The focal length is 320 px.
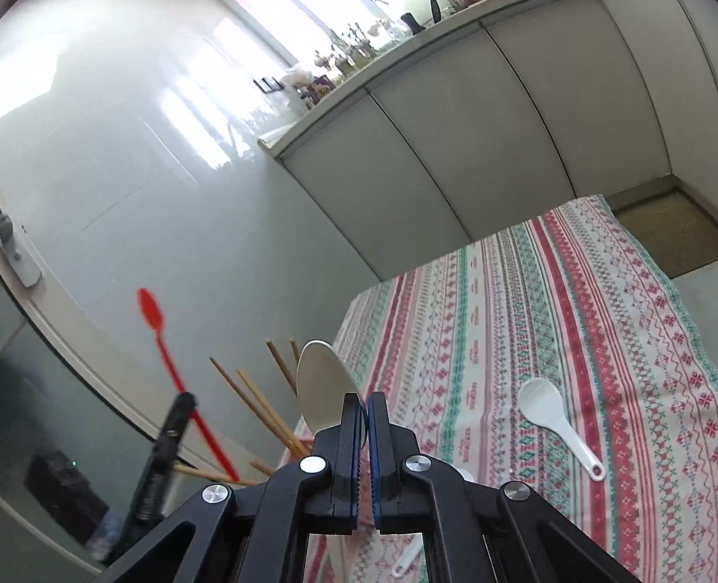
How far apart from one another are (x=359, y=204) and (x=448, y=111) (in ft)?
1.486

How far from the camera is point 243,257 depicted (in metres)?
0.813

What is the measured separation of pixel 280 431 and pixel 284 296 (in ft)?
1.933

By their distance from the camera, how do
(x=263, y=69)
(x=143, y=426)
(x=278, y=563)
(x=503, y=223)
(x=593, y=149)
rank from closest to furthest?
(x=278, y=563), (x=143, y=426), (x=593, y=149), (x=503, y=223), (x=263, y=69)

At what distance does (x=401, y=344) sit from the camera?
0.530 meters

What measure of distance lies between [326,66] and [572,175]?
1.220 metres

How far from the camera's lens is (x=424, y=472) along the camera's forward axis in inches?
2.84

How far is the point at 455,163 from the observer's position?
0.897 m

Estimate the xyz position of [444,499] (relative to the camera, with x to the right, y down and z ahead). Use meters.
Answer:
(0.020, 0.049, 0.062)

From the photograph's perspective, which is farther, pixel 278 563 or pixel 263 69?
pixel 263 69

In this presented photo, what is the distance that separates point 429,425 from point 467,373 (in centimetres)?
8.6

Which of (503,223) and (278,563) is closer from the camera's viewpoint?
(278,563)

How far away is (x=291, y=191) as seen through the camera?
105.4cm

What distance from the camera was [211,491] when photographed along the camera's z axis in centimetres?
6.3

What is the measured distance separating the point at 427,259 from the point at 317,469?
3.706 feet

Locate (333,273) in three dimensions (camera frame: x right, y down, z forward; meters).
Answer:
(-0.086, -0.064, 1.087)

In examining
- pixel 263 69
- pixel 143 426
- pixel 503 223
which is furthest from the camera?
pixel 263 69

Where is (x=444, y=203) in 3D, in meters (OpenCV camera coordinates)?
(0.280, -0.295, 0.999)

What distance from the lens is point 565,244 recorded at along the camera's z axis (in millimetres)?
431

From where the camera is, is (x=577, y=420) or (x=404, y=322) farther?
(x=404, y=322)

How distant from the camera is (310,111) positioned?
0.894m

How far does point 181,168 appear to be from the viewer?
0.730m

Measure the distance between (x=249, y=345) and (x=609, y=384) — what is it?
0.728 meters
